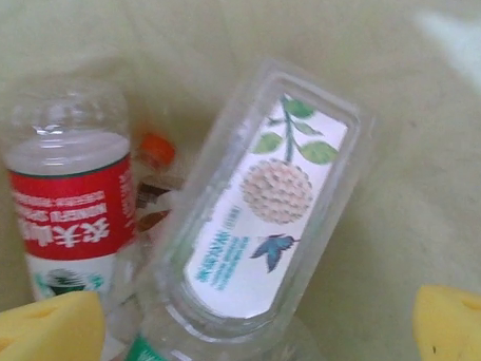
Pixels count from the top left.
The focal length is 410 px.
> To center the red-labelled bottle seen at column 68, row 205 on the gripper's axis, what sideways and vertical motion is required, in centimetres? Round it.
9 centimetres left; 4 centimetres down
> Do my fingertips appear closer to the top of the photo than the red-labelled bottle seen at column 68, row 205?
no
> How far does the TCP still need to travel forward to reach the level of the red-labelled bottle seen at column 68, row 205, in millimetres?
105 millimetres
